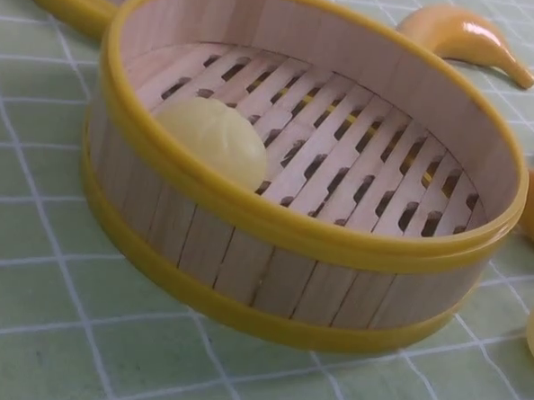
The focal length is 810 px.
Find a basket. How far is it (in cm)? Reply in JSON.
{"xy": [331, 262], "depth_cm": 32.9}
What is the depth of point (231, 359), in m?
0.346
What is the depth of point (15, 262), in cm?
34.1
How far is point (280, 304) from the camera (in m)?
0.348
